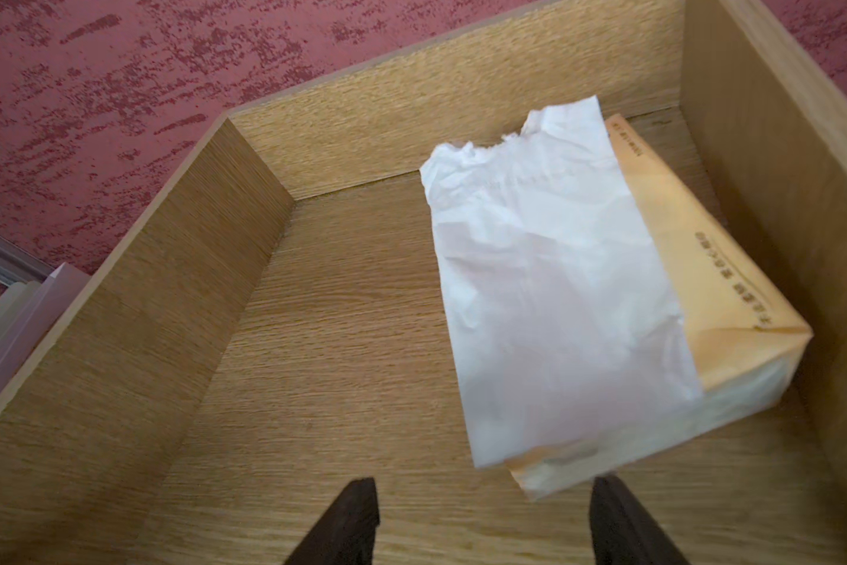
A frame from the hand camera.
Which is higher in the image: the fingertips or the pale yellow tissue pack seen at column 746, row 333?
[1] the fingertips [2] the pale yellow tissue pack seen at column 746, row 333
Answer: 2
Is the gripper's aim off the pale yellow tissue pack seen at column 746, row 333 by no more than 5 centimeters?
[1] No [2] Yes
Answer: 1
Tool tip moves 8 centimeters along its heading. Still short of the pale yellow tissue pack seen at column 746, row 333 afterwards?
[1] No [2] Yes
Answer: 1
